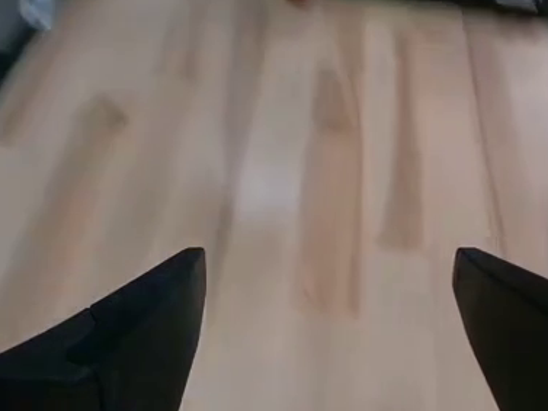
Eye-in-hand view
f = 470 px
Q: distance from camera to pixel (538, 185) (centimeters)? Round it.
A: 34 centimeters.
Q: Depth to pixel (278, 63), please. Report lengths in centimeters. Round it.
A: 40 centimeters.
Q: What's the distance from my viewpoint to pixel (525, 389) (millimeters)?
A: 80 millimeters.
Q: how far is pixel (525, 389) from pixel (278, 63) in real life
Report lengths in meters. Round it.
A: 0.35 meters.
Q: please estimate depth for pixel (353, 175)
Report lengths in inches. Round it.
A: 13 inches.
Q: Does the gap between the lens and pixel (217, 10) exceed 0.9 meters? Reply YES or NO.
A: NO.
